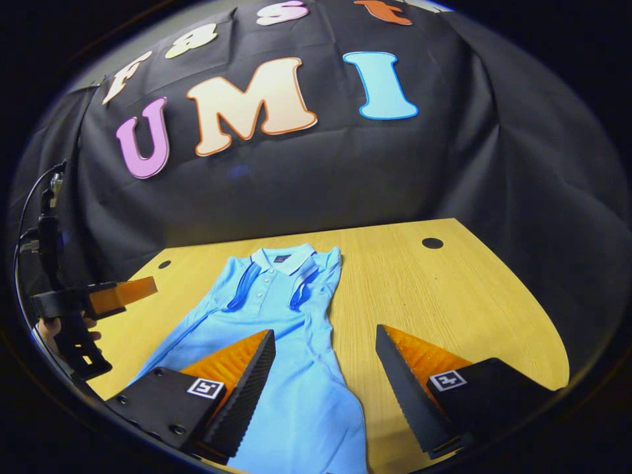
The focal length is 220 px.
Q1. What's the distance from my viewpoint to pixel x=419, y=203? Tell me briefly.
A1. Approximately 57.7 centimetres.

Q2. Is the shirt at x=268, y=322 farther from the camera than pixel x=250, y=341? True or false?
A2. true

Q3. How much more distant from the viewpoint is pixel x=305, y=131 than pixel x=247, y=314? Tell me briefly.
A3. By about 15.1 centimetres.

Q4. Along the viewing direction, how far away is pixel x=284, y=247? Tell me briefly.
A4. Somewhere near 55.5 centimetres.

